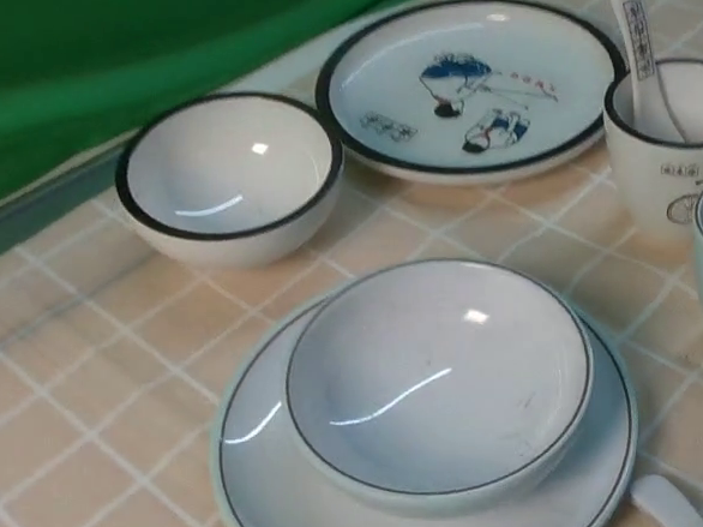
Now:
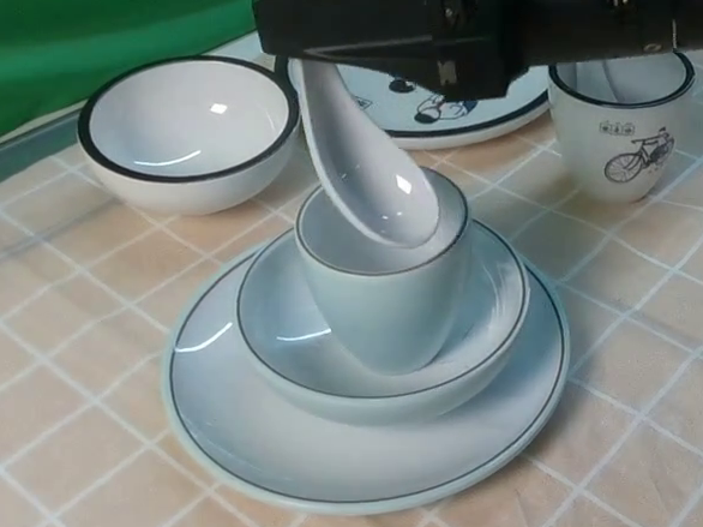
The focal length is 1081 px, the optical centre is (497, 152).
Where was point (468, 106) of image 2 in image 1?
[518, 131]
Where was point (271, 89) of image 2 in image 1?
[313, 127]
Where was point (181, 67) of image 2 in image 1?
[221, 106]
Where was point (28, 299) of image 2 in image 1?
[72, 364]
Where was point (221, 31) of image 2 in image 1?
[259, 53]
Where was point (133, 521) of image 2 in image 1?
out of view
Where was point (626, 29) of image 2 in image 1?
moved
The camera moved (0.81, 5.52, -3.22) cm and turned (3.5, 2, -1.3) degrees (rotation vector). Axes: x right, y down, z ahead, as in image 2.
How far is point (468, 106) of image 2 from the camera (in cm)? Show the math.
In image 1: (518, 131)
Lens distortion: small
With the camera's turn undone = (518, 131) rotated by (-3.5, -2, 1.3) degrees = (480, 197)
Disparity in y = 197 − 106 = 91 px
Pixels from centre = 197 − 152 = 45 px
Depth = (focal length × move down − pixels from centre × move ahead) / disparity = (1081 × 5.52 − 45 × (-3.22)) / 91 = (5967.12 − (-144.9)) / 91 = 6112.02 / 91 = 67.2 cm
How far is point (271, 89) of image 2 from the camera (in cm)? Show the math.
In image 1: (313, 127)
Lens distortion: small
With the camera's turn undone = (313, 127) rotated by (-3.5, -2, 1.3) degrees = (274, 188)
Disparity in y = 188 − 89 = 99 px
Pixels from centre = 188 − 152 = 36 px
Depth = (focal length × move down − pixels from centre × move ahead) / disparity = (1081 × 5.52 − 36 × (-3.22)) / 99 = (5967.12 − (-115.92)) / 99 = 6083.04 / 99 = 61.4 cm
